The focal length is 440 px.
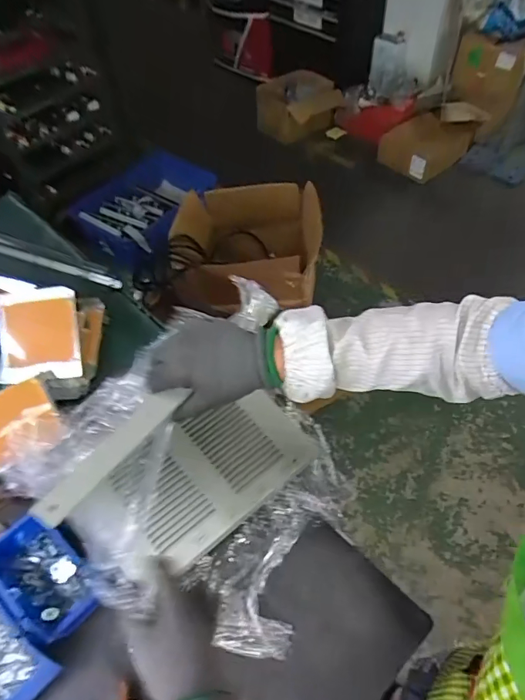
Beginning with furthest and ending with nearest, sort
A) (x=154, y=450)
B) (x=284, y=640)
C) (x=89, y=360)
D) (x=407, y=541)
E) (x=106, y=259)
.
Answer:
1. (x=106, y=259)
2. (x=407, y=541)
3. (x=89, y=360)
4. (x=154, y=450)
5. (x=284, y=640)

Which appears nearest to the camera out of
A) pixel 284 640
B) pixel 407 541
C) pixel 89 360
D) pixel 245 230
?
pixel 284 640

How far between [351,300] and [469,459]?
0.80 metres

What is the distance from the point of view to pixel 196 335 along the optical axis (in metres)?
0.45

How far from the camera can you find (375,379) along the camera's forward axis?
42.9 centimetres

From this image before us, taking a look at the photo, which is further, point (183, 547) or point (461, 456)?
point (461, 456)

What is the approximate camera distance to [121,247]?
212.3 centimetres

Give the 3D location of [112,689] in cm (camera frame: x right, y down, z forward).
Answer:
(-21.1, 48.6, 61.5)

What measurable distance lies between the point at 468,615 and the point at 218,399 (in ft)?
3.97

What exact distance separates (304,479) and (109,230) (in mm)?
1695

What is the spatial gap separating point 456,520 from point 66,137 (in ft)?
7.54

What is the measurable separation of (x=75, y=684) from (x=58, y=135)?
219.8 cm

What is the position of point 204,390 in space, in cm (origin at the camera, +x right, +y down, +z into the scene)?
(-5.5, 4.2, 44.7)

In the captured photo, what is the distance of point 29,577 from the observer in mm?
656

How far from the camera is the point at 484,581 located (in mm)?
1229

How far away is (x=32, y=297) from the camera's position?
86.2cm

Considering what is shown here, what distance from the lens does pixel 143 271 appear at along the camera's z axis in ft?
6.91

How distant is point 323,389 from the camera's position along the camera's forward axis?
43.1cm

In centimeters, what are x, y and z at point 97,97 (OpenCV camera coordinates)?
(-74.7, -115.5, 224.1)

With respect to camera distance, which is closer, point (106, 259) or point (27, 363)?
point (27, 363)

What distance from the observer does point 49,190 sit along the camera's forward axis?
2161 millimetres

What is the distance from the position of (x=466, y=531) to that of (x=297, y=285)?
0.97 meters

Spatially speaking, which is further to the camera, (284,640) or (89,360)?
(89,360)
